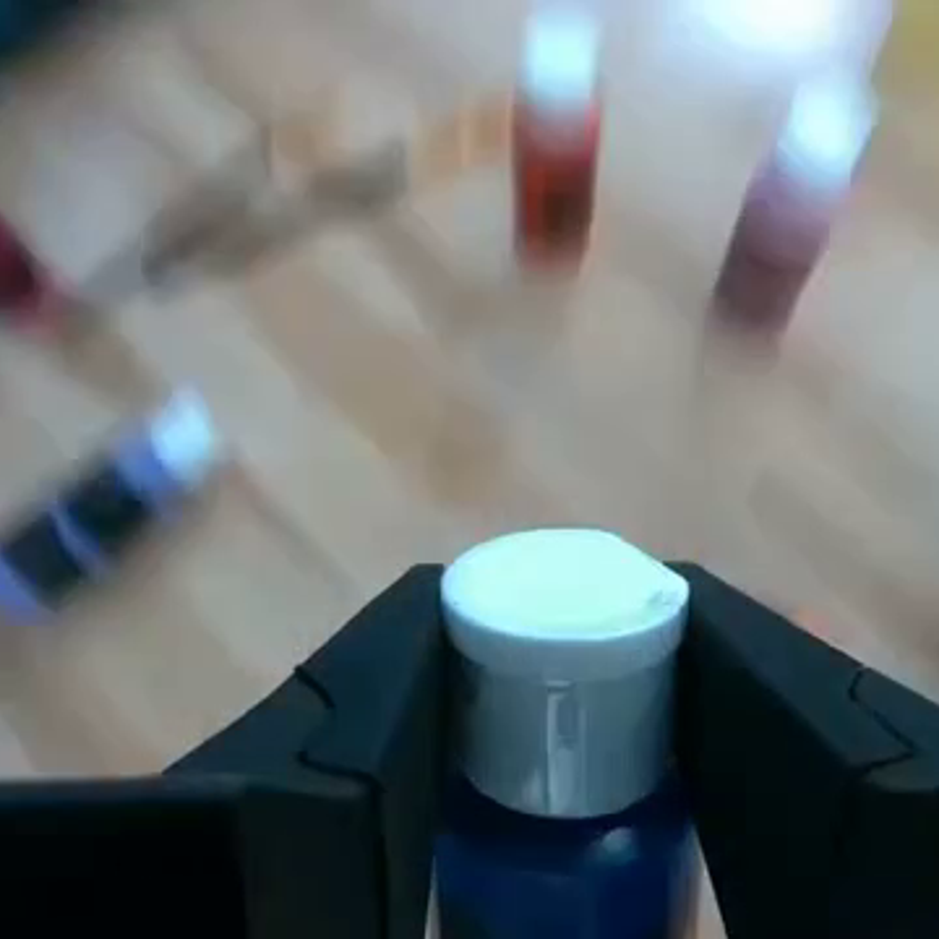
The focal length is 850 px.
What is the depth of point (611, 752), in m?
0.09
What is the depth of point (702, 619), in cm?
8.7
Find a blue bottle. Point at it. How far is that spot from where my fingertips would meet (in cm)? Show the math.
Where the fingertips would meet: pixel (574, 604), depth ≈ 10.9 cm
Blue bottle: pixel (567, 851), depth ≈ 8.6 cm
Forward = object depth - fingertip depth = 8.6 - 10.9 = -2.3 cm
Right of the fingertips ≈ -0.3 cm
Down from the fingertips ≈ 2.1 cm
Straight-line distance = √(forward² + right² + down²) = √((-2.3)² + (-0.3)² + 2.1²) = 3.1 cm
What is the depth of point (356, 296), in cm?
37.2
